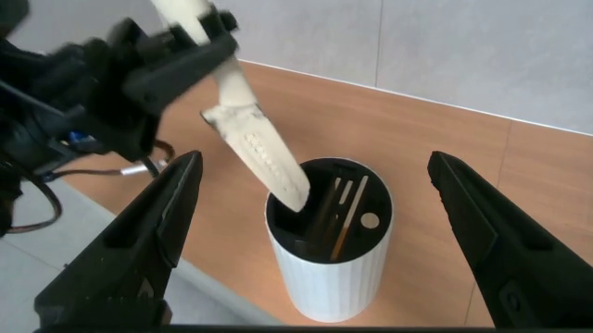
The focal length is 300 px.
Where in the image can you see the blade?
(264, 158)

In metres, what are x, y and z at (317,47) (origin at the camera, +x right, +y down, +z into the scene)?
(0.057, -0.305, 0.766)

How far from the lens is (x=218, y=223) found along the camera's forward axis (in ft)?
1.95

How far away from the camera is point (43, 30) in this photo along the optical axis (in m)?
0.76

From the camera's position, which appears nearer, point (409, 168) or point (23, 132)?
point (23, 132)

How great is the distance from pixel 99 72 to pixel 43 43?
805mm

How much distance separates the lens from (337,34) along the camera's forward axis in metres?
0.71

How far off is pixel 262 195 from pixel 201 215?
0.13 metres

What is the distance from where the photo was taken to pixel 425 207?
0.56 m

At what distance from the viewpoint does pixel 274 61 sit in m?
0.88

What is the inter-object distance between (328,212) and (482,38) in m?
0.47

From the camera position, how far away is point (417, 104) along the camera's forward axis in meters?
0.73

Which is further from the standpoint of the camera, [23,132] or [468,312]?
[468,312]

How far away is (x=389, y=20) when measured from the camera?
0.62m

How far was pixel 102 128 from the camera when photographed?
208 millimetres

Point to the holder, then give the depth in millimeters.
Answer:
[326,272], 319 millimeters

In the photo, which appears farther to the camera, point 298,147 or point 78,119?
point 298,147

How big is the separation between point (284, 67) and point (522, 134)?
60.0 centimetres

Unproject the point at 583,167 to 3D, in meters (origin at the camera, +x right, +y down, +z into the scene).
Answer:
(0.546, 0.000, 0.569)
